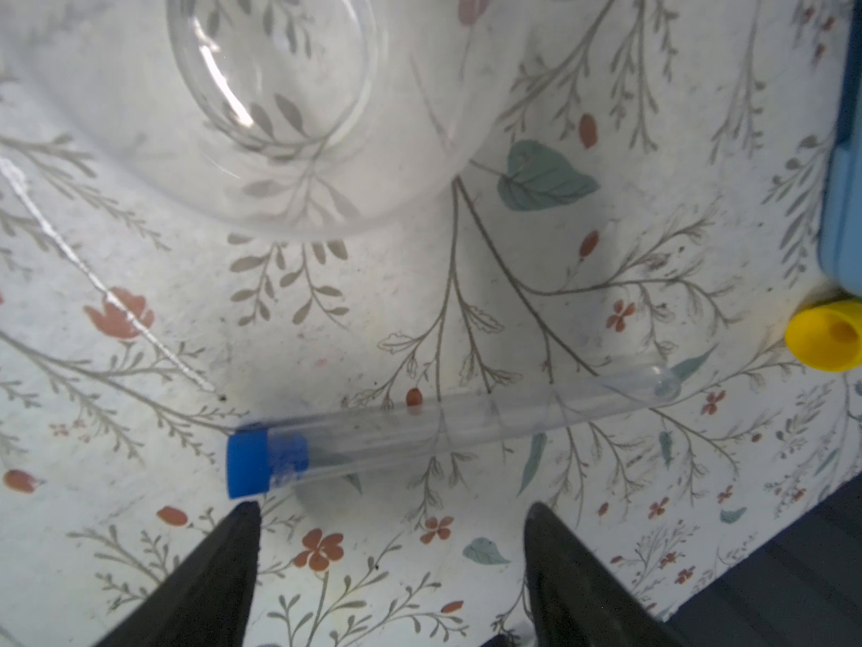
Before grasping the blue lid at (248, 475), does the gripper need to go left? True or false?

true

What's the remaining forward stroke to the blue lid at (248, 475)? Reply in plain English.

Looking down the gripper's axis, the fingertips are behind the blue lid at (248, 475) by 6 millimeters.

